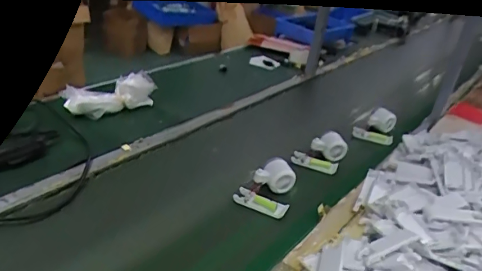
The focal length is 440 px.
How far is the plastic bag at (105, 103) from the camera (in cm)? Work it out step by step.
Endpoints: (63, 106), (157, 87)
Real size ≈ 23.3 cm
Size in the image = √((157 - 63)² + (106 - 87)²) = 96 px
Distance from the camera = focal length · real size / size in the image = 440 · 23.3 / 96 = 106.8 cm
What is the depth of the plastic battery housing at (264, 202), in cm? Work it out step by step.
Endpoints: (234, 193), (285, 213)
Real size ≈ 10.7 cm
Size in the image = √((285 - 234)² + (213 - 193)²) = 55 px
Distance from the camera = focal length · real size / size in the image = 440 · 10.7 / 55 = 85.6 cm
